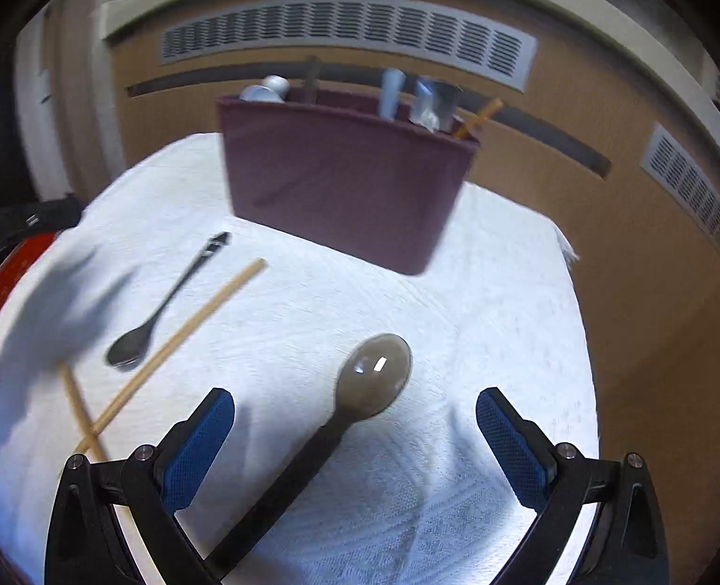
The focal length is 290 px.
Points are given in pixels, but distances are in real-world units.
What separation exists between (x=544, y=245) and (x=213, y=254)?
0.331 m

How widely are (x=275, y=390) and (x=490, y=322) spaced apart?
150 millimetres

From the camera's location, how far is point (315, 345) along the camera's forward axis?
0.163 metres

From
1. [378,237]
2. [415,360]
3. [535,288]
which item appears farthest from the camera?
[535,288]

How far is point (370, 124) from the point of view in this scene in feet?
0.461

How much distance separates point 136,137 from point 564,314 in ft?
2.697

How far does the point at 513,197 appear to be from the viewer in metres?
0.342

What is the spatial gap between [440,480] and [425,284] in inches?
5.23

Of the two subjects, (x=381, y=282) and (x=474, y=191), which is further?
(x=474, y=191)

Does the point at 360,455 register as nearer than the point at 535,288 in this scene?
Yes

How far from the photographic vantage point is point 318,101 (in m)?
0.204

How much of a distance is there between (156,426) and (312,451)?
87mm

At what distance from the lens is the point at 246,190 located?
0.207 meters

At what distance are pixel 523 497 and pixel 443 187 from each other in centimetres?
15.4

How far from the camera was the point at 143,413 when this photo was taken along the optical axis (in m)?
0.116

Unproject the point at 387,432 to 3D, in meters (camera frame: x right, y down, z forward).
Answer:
(0.014, 0.071, 0.134)

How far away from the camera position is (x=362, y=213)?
187 millimetres

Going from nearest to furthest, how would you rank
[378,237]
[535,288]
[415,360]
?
1. [415,360]
2. [378,237]
3. [535,288]

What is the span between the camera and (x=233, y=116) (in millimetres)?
161

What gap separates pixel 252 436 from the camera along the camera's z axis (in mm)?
123

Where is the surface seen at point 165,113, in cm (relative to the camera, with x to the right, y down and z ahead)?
(-37.5, -35.6, 38.6)

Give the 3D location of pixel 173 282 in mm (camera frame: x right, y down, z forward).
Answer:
(-135, -9, 178)
